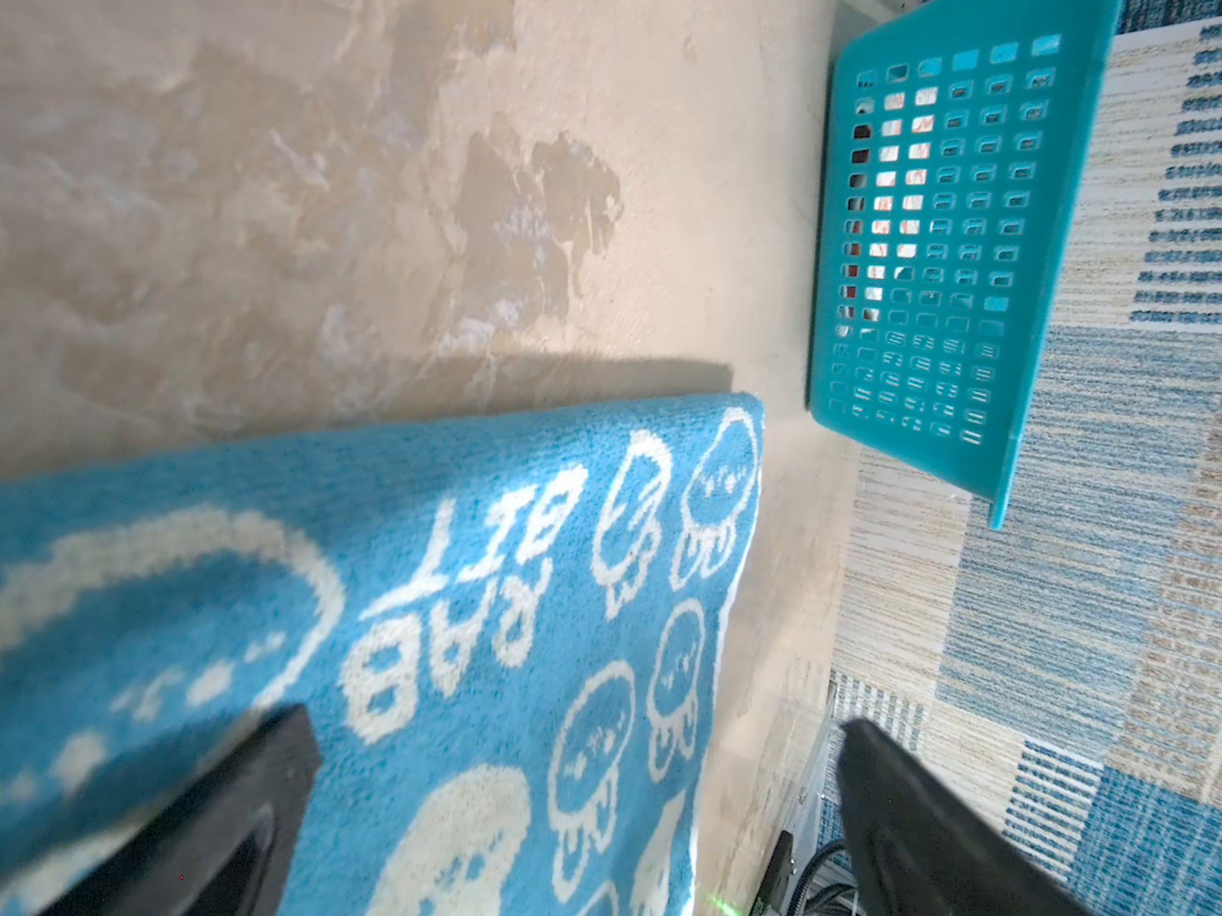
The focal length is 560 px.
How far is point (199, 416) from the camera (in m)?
0.079
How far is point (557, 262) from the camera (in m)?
0.136
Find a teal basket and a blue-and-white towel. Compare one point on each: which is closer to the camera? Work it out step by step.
Teal basket: at (966, 90), depth ≈ 24.1 cm
Blue-and-white towel: at (470, 582), depth ≈ 12.2 cm
Compare the depths: 12.2 < 24.1
Closer to the camera: blue-and-white towel
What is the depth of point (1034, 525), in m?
0.545
